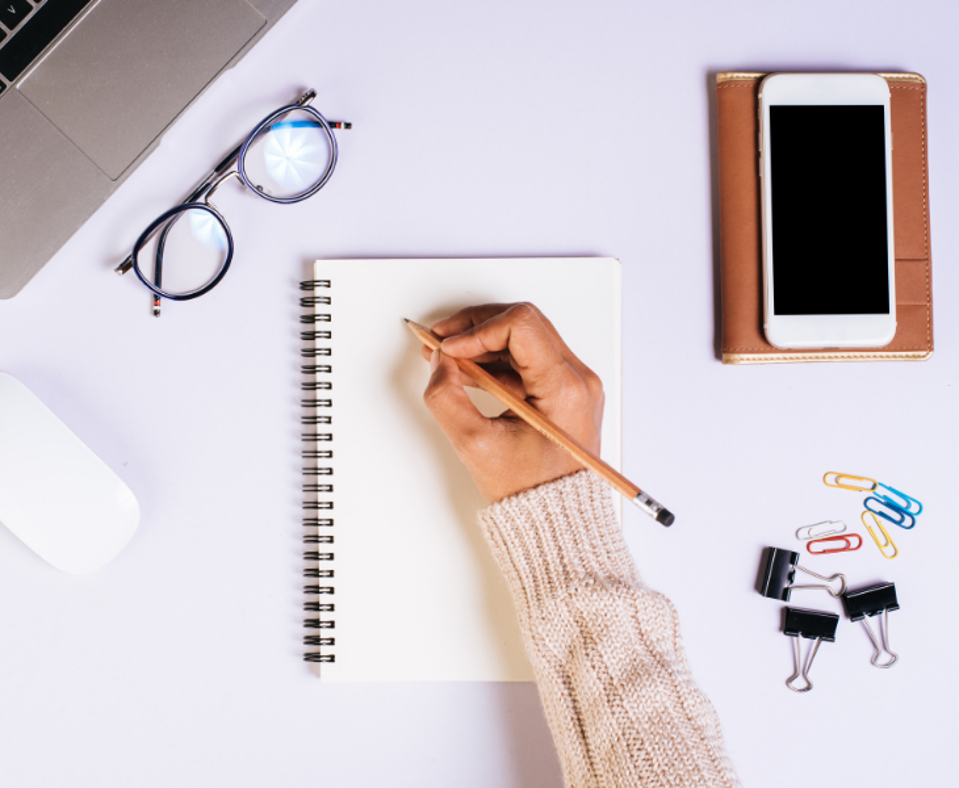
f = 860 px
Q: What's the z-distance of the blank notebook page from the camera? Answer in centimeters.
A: 44.5cm.
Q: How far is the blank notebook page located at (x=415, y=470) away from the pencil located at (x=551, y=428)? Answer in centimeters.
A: 9.0cm.
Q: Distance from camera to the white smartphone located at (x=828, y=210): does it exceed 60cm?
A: No.
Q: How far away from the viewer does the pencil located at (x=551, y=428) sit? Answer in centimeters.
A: 38.7cm.
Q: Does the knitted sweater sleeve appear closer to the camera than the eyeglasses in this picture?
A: Yes.
